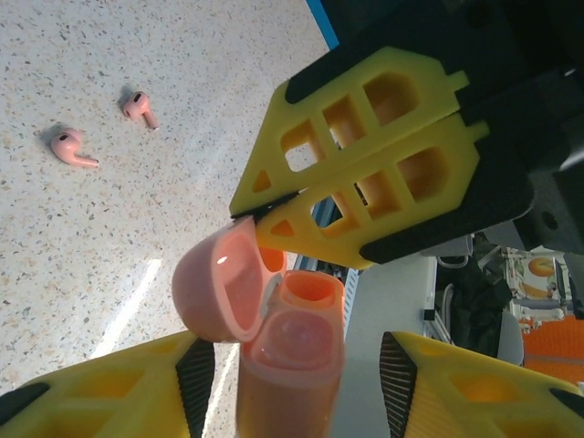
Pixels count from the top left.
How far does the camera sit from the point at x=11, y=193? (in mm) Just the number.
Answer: 213
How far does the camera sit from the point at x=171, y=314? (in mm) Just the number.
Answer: 295
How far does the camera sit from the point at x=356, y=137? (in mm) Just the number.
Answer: 86
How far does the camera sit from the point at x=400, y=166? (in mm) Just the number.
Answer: 85
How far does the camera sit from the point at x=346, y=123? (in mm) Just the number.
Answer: 89
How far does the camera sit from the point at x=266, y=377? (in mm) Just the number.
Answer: 69
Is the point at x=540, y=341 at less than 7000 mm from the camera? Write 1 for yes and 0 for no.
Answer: 1
